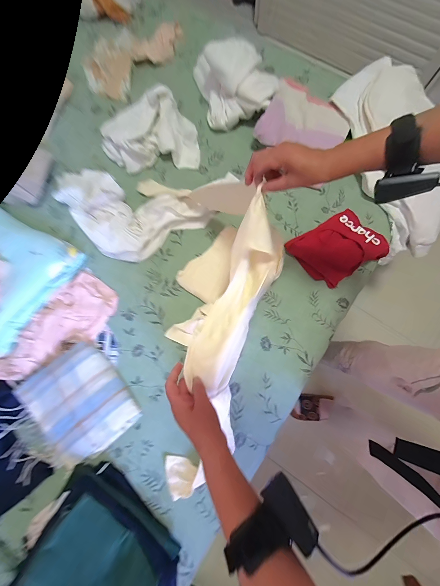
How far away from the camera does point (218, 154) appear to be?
2.754ft

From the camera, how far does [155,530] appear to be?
0.602 meters

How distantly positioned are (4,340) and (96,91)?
89.9 centimetres

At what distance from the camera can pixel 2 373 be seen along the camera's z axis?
69.1cm

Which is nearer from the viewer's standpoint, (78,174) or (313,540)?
(313,540)

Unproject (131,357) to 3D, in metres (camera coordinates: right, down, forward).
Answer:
(-0.260, 0.189, 0.729)

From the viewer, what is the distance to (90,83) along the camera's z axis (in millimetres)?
901

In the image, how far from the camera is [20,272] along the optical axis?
714 mm

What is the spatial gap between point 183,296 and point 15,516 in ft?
2.349

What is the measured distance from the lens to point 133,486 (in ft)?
2.181

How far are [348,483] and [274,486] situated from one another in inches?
44.22

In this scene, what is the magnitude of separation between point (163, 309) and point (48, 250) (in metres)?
0.376

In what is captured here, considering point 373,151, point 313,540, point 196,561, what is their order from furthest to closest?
point 196,561
point 373,151
point 313,540

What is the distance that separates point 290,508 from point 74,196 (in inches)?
35.71

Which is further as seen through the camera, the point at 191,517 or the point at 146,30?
the point at 146,30

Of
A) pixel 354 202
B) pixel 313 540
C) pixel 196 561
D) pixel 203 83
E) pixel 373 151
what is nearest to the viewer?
pixel 313 540

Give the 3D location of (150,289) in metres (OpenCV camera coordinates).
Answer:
(-0.212, -0.011, 0.761)

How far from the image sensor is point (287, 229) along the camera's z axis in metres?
0.777

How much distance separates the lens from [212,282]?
731 mm

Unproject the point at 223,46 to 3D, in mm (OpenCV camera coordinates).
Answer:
(10, -722, 730)

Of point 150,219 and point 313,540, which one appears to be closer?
point 313,540

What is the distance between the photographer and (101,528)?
562 mm

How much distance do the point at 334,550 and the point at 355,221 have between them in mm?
1182
